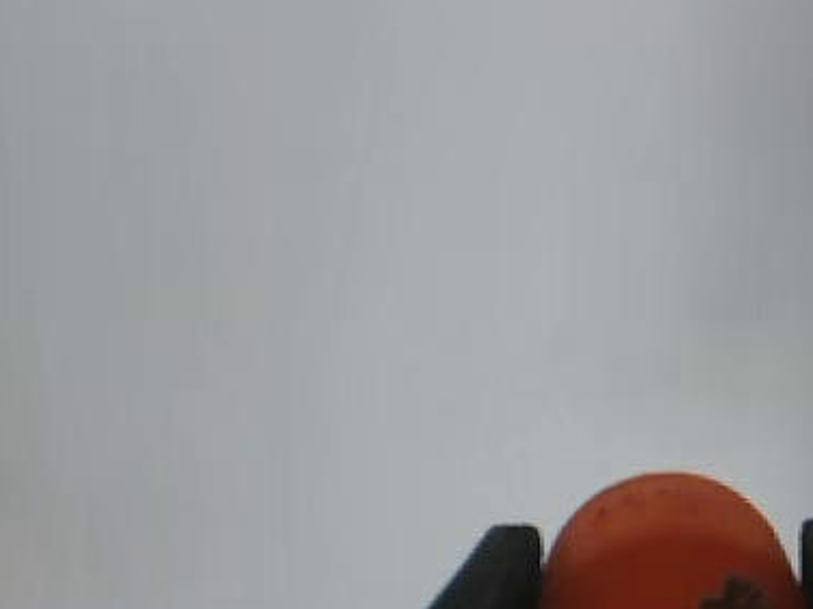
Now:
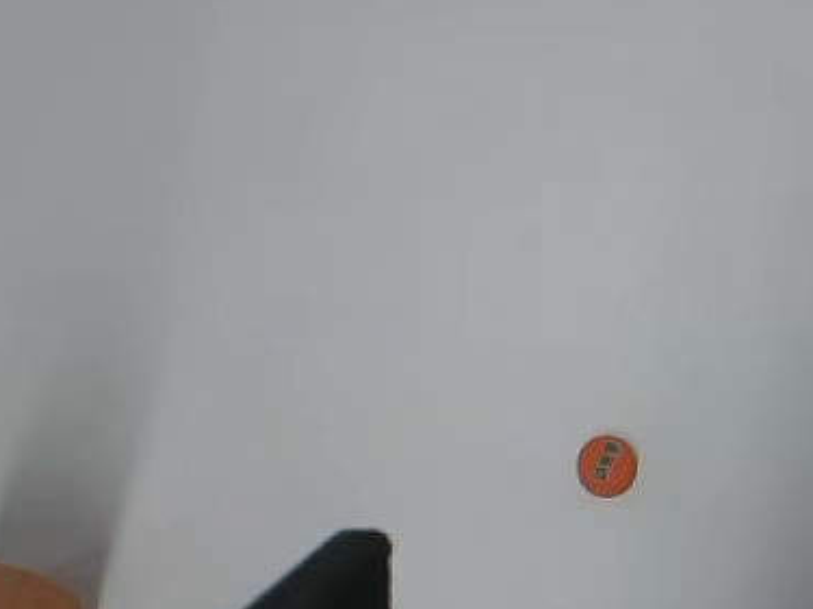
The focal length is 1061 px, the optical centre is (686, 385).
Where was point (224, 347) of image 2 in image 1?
[47, 139]
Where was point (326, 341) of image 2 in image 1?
[207, 122]
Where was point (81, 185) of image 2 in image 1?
out of view
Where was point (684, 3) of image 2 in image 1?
out of view
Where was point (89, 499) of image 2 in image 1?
out of view
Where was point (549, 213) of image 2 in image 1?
out of view
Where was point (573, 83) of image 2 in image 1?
out of view
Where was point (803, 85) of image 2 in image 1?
out of view
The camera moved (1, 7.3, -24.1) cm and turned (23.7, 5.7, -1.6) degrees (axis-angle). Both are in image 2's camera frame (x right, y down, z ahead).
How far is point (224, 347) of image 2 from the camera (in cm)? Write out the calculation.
Match in image 1: (47, 139)
Lens distortion: too large to triangulate
Depth ≈ 55.5 cm
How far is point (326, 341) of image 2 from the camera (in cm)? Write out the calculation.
Match in image 1: (207, 122)
Lens distortion: small
Corrected for the turn = (207, 122) rotated by (-23.7, -5.7, 1.6) degrees = (85, 551)
Parallax in x = 85 − 326 = -241 px
Pixels from centre = 85 − 686 = -601 px
Depth = (focal length × move right − pixels from centre × move ahead) / parallax = (1061 × 1 − (-601) × (-24.1)) / (-241) = (1061 − 14484.1) / (-241) = -13423.1 / (-241) = 55.7 cm
